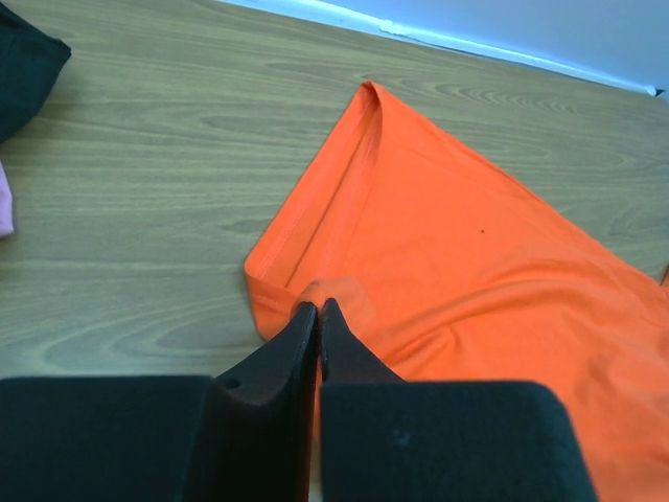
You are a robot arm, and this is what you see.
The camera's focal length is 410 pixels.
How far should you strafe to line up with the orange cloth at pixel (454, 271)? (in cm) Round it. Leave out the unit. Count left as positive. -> -11
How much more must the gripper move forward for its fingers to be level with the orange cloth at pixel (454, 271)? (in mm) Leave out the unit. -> 135
